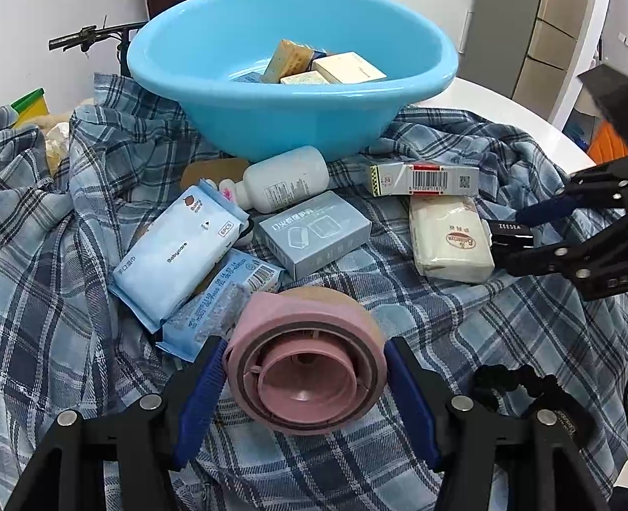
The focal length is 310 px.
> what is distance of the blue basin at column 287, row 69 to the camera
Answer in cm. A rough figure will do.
27 centimeters.
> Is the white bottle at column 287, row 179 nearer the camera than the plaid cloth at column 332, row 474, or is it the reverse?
The plaid cloth.
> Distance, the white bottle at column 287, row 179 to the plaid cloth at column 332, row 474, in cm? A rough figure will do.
19 centimeters.
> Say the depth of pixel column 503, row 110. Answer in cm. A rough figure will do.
44 centimeters.
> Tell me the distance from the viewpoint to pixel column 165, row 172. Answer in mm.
274 millimeters.
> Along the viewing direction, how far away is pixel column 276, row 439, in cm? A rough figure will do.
14 centimeters.
